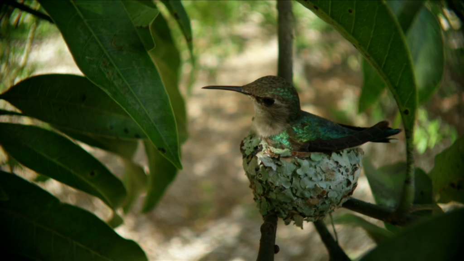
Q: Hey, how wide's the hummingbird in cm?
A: ~2.1 centimetres
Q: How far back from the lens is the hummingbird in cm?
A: ~17.0 centimetres
